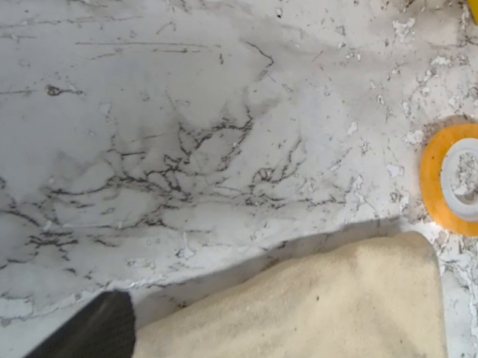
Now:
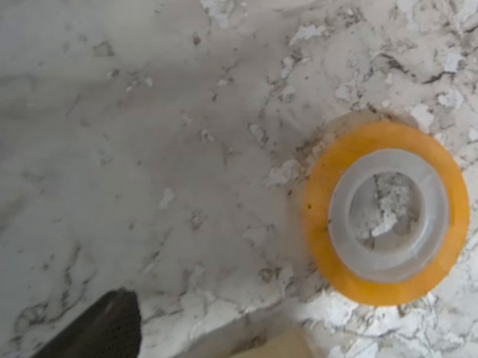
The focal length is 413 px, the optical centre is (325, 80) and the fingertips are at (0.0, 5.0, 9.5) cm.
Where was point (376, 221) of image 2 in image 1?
[457, 185]
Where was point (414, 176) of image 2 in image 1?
out of view
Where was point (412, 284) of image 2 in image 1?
[477, 226]
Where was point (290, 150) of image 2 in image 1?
[420, 125]
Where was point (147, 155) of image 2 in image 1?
[348, 98]
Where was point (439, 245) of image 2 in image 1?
out of view
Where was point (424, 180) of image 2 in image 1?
out of view
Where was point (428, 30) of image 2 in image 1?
out of view
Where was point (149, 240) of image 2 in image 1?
[338, 151]
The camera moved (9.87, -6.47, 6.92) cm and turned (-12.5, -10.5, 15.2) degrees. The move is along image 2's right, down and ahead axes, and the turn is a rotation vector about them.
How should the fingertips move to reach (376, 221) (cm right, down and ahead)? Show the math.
Match in image 1: (457, 185)
Lens distortion: small
Corrected for the turn = (457, 185) rotated by (12.5, 10.5, -15.2) degrees = (555, 48)
Parallax in x = 555 - 376 = 179 px
Pixels from centre = 555 - 325 = 230 px
Depth = (focal length * move right - pixels from centre * move ahead) / parallax = (413 * 9.87 - 230 * 6.92) / 179 = (4076.31 - 1591.6) / 179 = 2484.71 / 179 = 13.9 cm
Right of the camera ~ 1.7 cm
Down from the camera ~ 4.5 cm
From the fingertips = (right, down, depth) - fingertips = (1.7, 4.5, 13.9) - (0.0, 5.0, 9.5) = (1.7, -0.5, 4.4) cm
If I closed now, would that point be between the fingertips? no
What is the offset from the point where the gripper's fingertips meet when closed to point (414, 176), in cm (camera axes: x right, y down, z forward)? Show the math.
Match in image 1: out of view, so can't triangulate
Depth by eye ~ 13.6 cm
Right of the camera ~ 2.9 cm
Down from the camera ~ 3.0 cm
From the fingertips = (right, down, depth) - fingertips = (2.9, 3.0, 13.6) - (0.0, 5.0, 9.5) = (2.9, -2.0, 4.1) cm
If I closed now, would that point be between the fingertips? no
